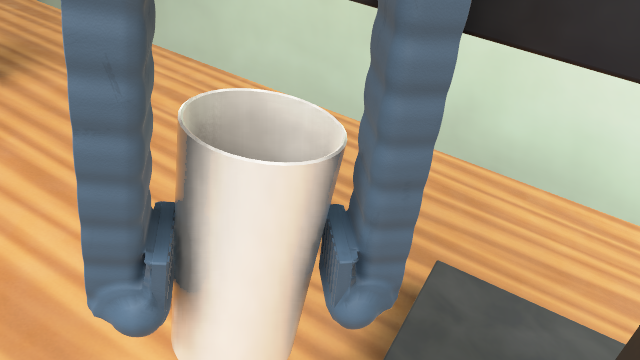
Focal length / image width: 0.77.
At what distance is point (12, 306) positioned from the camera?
0.406 m

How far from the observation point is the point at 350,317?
0.219 meters

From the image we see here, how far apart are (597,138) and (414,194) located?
97.0 cm

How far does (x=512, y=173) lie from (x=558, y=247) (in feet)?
1.642

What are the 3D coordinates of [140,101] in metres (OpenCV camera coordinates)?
(-0.056, -0.024, 0.153)

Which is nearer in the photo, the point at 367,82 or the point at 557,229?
the point at 367,82

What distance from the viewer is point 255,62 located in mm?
1317

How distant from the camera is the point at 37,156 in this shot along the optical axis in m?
0.599

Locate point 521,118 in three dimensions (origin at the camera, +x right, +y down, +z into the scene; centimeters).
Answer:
(43.0, -13.1, 105.6)

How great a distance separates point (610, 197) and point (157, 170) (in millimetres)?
910

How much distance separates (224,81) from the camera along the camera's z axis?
92.3cm

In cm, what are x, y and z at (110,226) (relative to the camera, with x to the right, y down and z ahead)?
(-7.6, 1.7, 17.9)

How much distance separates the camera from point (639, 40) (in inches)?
6.08

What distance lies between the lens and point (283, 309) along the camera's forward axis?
0.737 feet

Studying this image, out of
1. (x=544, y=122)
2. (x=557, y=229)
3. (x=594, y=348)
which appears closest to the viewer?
(x=594, y=348)

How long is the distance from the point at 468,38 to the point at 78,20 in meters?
1.019

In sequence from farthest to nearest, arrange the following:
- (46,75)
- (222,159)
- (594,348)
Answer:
(46,75), (594,348), (222,159)

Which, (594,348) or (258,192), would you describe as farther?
(594,348)

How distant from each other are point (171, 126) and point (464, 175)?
45.0 centimetres

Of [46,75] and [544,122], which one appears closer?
[46,75]

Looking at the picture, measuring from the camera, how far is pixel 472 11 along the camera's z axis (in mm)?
174

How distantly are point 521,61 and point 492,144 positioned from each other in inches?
7.46

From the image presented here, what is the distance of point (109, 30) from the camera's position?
0.137m
